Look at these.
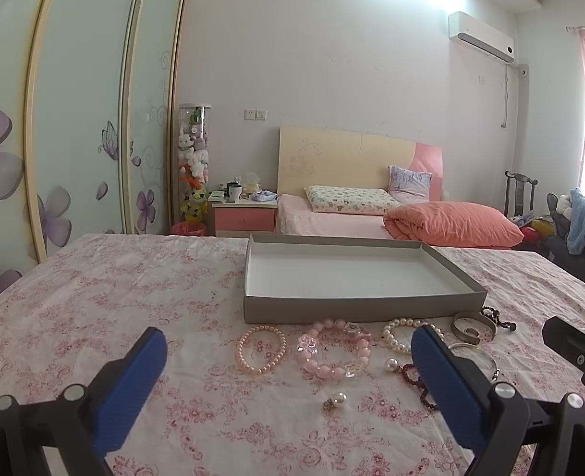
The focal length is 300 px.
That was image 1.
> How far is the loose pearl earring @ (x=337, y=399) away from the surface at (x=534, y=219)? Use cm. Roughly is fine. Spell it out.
Two hundred sixty-three centimetres.
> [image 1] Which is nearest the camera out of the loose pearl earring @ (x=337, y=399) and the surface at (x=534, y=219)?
The loose pearl earring @ (x=337, y=399).
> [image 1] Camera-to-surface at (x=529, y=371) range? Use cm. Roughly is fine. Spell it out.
Twenty-two centimetres.
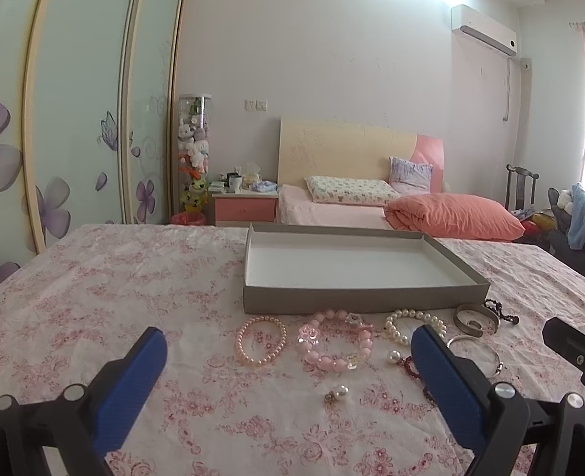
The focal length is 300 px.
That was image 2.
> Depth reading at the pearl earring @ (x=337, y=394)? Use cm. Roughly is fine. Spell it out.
Twenty-one centimetres.
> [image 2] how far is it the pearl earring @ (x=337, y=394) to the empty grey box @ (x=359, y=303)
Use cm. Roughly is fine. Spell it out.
Twelve centimetres.
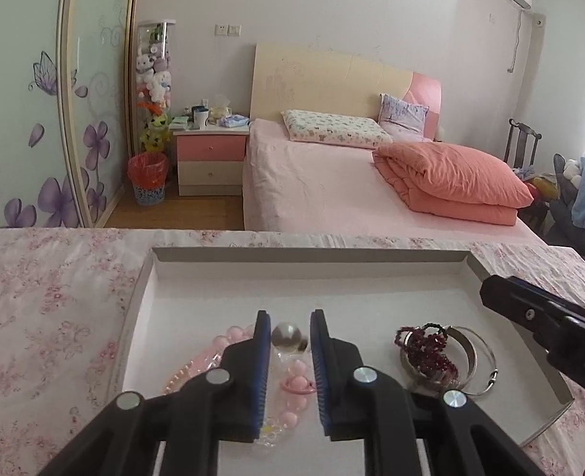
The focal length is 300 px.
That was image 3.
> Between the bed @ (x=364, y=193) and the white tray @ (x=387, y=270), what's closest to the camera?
The white tray.
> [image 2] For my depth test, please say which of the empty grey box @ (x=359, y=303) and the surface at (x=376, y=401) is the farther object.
The empty grey box @ (x=359, y=303).
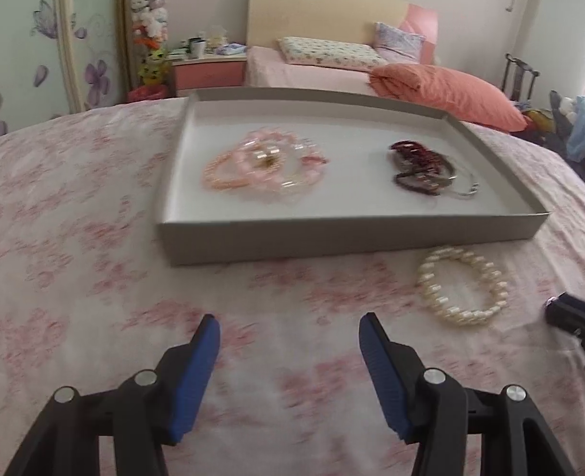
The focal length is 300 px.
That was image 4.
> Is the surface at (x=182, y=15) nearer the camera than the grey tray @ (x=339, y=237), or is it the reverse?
The grey tray @ (x=339, y=237).
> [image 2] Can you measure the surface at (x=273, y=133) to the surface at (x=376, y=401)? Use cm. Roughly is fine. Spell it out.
Two hundred twenty-six centimetres.
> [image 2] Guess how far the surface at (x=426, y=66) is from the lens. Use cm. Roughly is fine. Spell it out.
Two hundred thirteen centimetres.
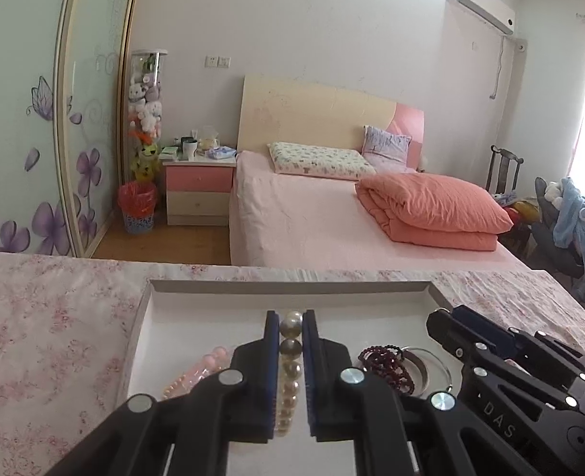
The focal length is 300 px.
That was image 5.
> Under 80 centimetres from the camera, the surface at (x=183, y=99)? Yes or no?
No.
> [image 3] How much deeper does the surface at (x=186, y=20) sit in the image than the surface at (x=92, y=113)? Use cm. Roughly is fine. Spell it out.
Twenty-seven centimetres.
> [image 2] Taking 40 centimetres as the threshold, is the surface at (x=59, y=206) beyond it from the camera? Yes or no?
Yes.
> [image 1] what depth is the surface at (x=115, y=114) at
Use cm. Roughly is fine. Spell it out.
One hundred twenty-two centimetres.
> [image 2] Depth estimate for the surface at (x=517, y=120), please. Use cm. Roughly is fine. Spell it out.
Two hundred thirty-seven centimetres.
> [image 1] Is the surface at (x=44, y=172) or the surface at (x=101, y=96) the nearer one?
The surface at (x=44, y=172).
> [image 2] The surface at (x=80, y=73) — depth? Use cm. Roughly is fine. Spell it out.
Eighty-three centimetres.
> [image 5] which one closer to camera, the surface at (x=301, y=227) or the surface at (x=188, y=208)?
The surface at (x=301, y=227).
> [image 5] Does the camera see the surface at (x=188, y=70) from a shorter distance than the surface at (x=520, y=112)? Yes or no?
Yes.
